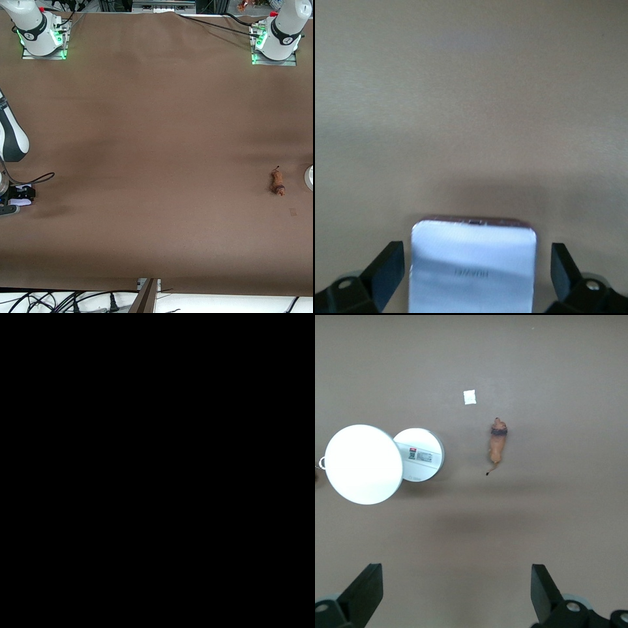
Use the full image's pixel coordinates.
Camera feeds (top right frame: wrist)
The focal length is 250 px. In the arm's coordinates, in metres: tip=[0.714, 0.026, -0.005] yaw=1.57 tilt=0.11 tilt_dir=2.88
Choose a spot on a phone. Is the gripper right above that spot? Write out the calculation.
Phone: at (473, 267)
Spot straight below the gripper: (479, 249)
Offset right in the image ≈ -0.004 m
Offset up in the image ≈ -0.007 m
Image right, in the arm's axes = (cos(yaw), sin(yaw)) = (cos(1.57), sin(1.57)) = (0.001, 1.000)
Image up, in the arm's axes = (-sin(yaw), cos(yaw)) = (-1.000, 0.001)
Move = offset right * image right + offset up * image up = -0.004 * (0.001, 1.000) + (-0.007) * (-1.000, 0.001) = (0.007, -0.004) m
Goal = tip + move = (0.714, 0.026) + (0.007, -0.004) = (0.721, 0.022) m
Distance to move = sqrt(0.007^2 + (-0.004)^2) = 0.008 m
Lined up (within 0.02 m)? 0.008 < 0.02, so yes
